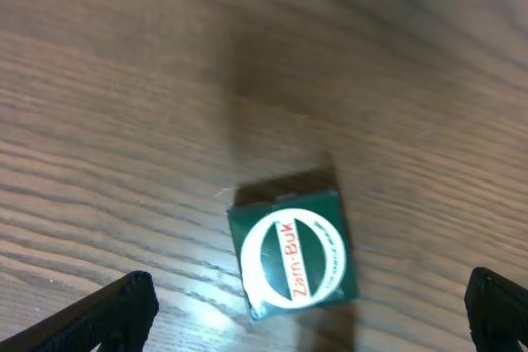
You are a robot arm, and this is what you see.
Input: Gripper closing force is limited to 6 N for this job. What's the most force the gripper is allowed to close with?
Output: 6 N
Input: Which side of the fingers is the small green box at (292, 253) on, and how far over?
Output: left: 5 millimeters
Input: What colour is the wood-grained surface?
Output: It's brown, with darker grain lines.
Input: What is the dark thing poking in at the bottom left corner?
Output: Probably one of the gripper's fingers
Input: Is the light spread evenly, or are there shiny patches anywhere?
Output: It's uneven, with glare reflecting off the surface near the bottom of the picture.
